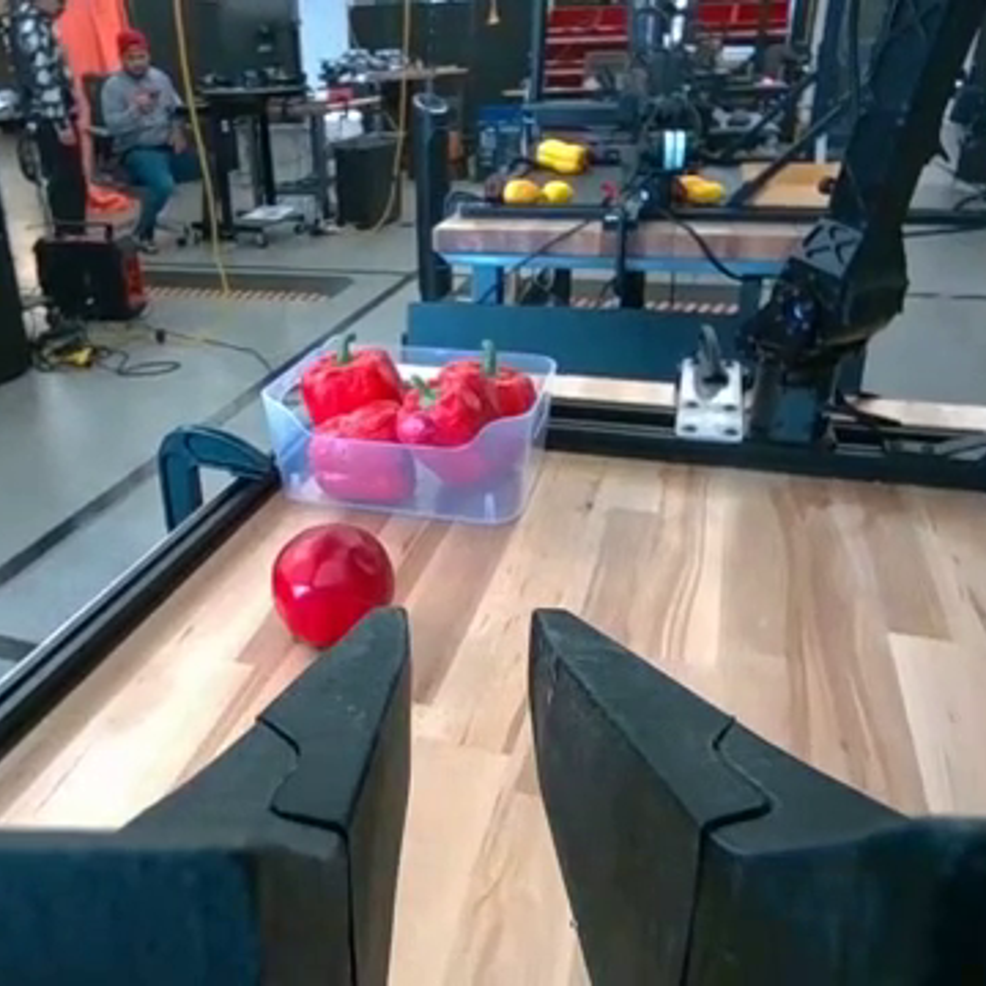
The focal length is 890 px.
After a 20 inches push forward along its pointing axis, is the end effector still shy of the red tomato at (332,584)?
no
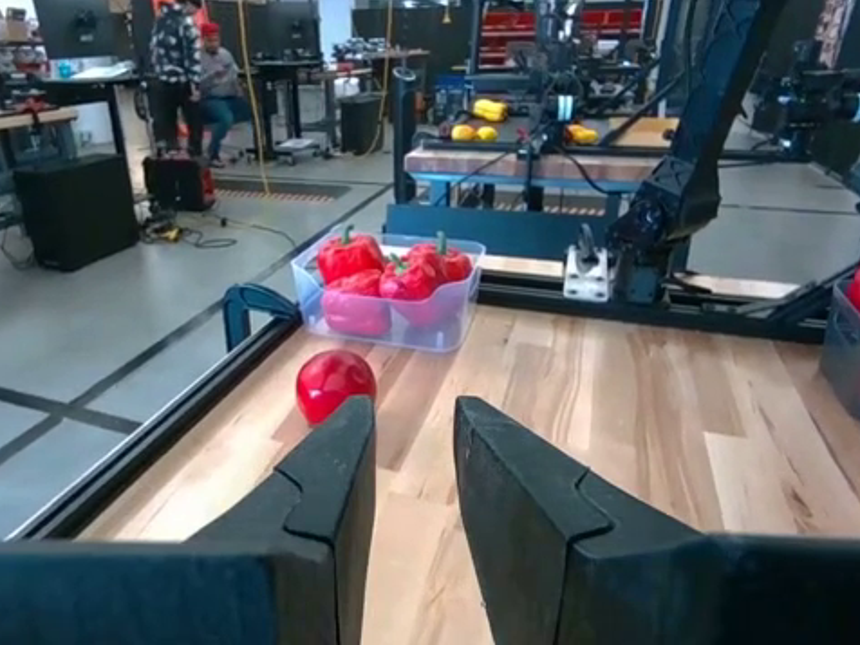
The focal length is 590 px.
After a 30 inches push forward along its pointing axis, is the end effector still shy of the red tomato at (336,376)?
no
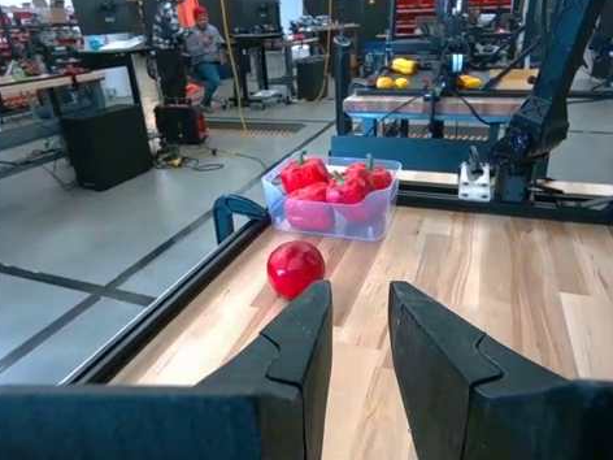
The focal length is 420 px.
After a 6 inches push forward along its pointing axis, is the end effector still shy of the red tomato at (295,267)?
yes
